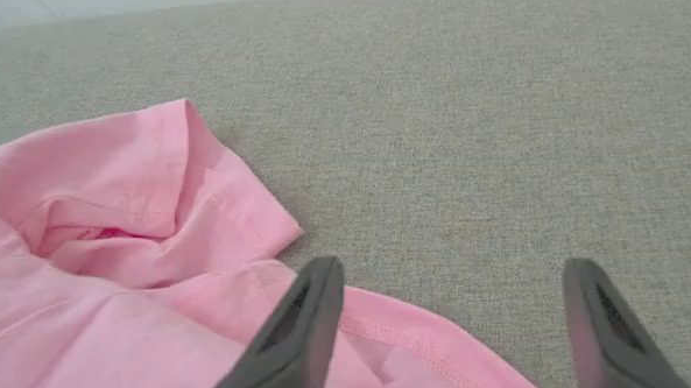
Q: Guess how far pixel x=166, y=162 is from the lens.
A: 26.0 centimetres
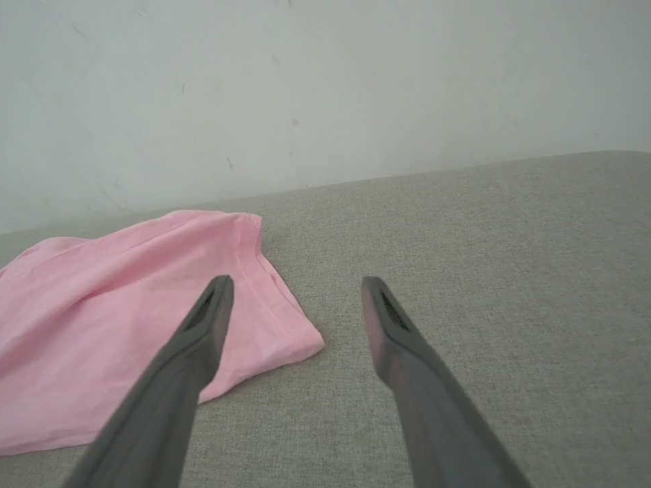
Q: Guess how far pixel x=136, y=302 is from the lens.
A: 21.9 centimetres
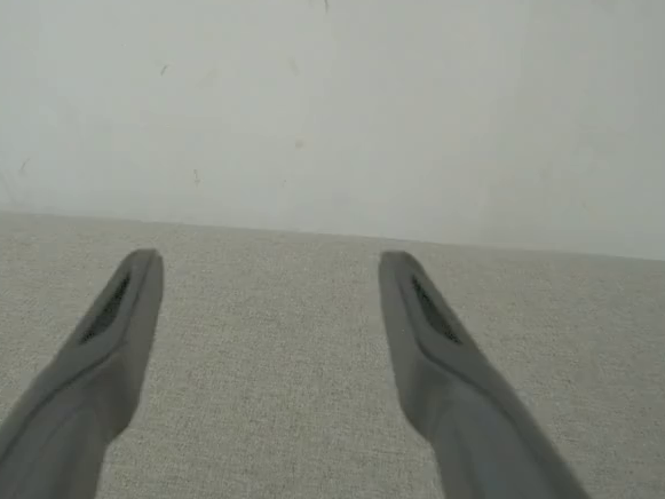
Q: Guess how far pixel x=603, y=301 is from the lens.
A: 43.9 centimetres
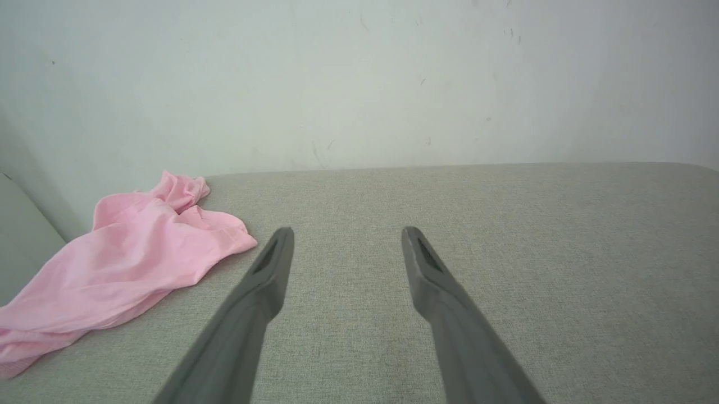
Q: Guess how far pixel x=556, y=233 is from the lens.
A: 31.5 centimetres
